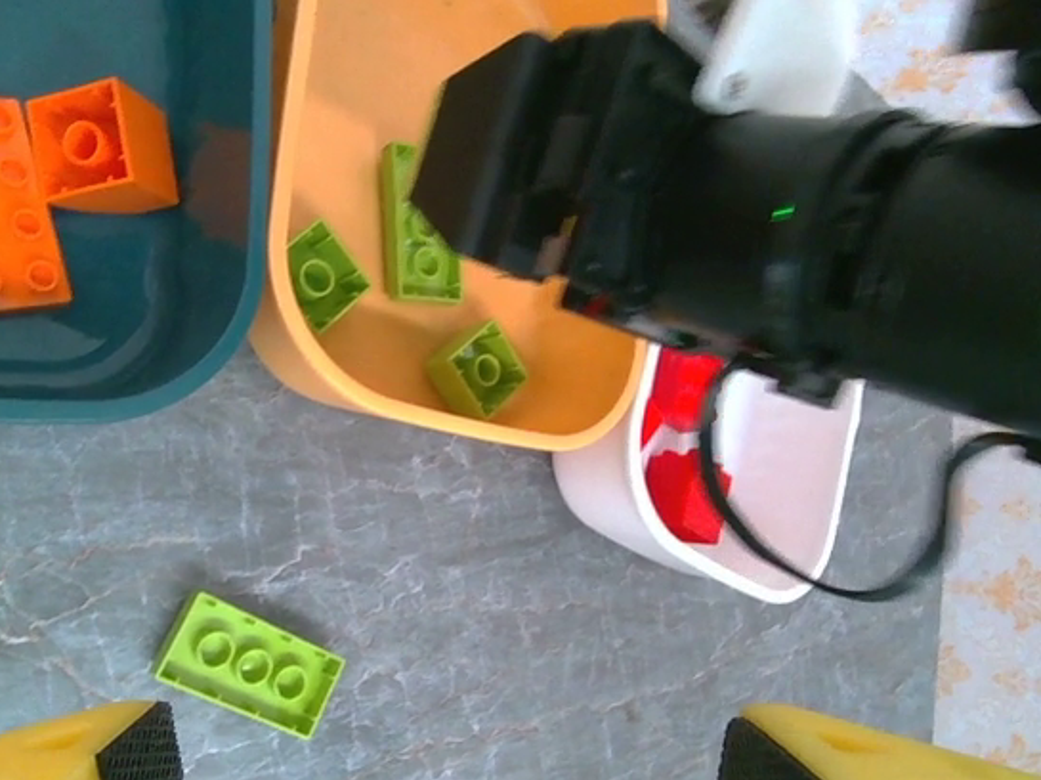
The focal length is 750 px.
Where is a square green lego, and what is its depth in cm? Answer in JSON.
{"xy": [476, 371], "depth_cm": 31.2}
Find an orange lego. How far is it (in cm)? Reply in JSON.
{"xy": [102, 151], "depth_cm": 23.1}
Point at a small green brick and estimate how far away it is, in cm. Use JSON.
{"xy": [233, 660], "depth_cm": 26.6}
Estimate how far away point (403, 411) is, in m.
0.243
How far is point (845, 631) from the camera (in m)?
0.516
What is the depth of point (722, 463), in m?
0.436
